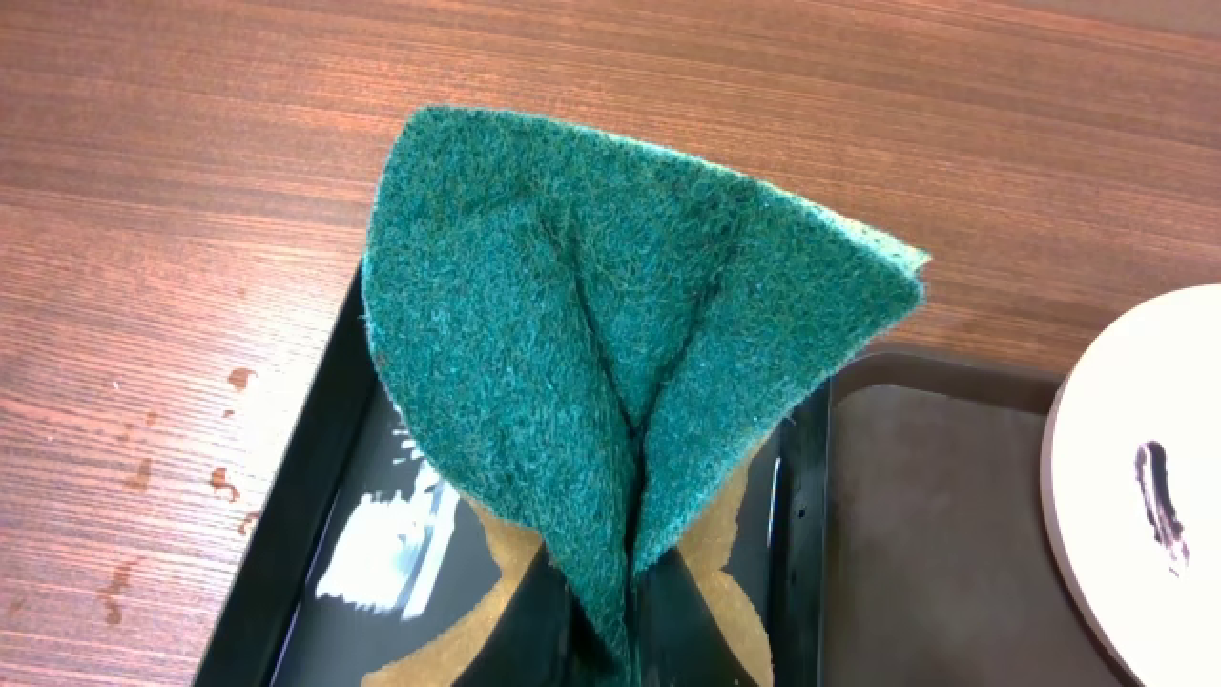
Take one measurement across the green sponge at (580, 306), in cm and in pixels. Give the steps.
Actual size ≈ 5.8 cm
Edge pixels: (391, 155), (752, 444)
Size in pixels = √((752 − 391)² + (444 − 155)²) = 462 px
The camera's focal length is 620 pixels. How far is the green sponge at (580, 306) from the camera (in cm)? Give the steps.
Depth = focal length × actual size ÷ size in pixels = 620 × 5.8 ÷ 462 = 7.8 cm
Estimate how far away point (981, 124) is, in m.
0.347
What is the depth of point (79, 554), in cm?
23.3
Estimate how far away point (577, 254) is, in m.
0.079
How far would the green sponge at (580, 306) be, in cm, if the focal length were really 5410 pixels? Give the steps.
Depth = focal length × actual size ÷ size in pixels = 5410 × 5.8 ÷ 462 = 67.9 cm
